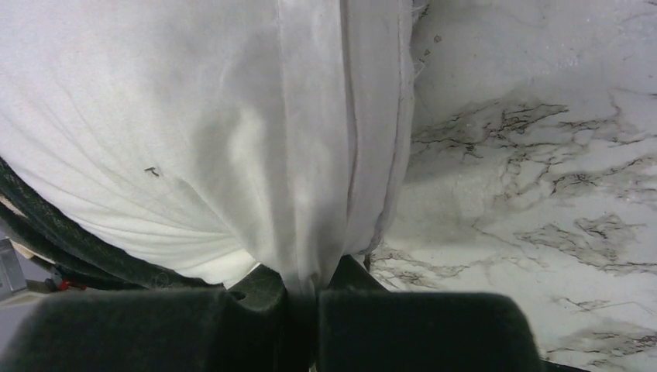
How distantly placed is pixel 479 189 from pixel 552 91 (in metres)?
0.086

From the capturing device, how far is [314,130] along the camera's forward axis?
9.6cm

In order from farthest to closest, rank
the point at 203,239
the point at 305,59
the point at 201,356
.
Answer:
the point at 203,239
the point at 305,59
the point at 201,356

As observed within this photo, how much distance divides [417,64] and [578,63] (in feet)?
0.347

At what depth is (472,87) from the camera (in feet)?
0.812

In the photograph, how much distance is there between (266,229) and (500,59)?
0.216 metres

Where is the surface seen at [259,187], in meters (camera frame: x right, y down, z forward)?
(-0.021, 0.000, 0.101)

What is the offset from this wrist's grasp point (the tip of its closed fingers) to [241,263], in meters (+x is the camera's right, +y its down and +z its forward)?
(-0.038, 0.018, 0.015)

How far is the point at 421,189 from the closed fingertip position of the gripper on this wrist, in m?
0.174

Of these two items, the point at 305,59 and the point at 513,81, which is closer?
the point at 305,59

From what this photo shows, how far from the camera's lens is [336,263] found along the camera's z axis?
0.094 metres

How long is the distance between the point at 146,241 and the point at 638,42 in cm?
29.6

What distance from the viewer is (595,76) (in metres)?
0.204

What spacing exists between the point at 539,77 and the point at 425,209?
0.135m

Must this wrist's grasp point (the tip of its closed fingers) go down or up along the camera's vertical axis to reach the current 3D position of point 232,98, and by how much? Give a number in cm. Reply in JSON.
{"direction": "up", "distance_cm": 4.7}

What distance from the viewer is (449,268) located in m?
0.307

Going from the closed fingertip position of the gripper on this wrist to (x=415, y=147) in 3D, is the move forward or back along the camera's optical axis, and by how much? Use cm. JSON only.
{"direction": "forward", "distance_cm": 14.0}

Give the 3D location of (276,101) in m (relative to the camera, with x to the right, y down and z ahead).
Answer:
(-0.016, -0.026, 0.099)

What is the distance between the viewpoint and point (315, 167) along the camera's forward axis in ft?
0.315

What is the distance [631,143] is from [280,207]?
9.02 inches

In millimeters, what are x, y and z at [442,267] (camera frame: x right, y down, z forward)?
(104, 74, 311)

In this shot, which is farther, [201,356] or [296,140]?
[296,140]

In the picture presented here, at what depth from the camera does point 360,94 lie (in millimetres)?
97

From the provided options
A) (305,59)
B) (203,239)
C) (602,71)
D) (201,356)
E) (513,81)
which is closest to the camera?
(201,356)

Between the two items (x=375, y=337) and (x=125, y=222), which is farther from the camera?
(x=125, y=222)

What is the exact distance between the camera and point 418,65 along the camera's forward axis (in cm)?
26.6

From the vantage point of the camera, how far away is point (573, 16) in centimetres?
20.2
